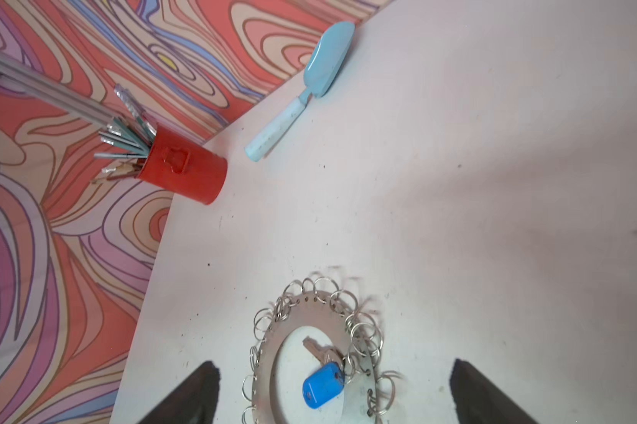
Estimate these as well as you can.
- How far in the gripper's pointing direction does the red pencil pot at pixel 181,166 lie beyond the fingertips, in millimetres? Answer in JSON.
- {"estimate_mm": 357}
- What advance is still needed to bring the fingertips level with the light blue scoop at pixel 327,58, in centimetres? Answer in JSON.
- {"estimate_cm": 31}
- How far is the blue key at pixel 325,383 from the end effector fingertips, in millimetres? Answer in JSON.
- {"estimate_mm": 123}
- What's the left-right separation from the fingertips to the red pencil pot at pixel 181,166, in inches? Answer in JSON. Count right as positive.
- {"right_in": -9}
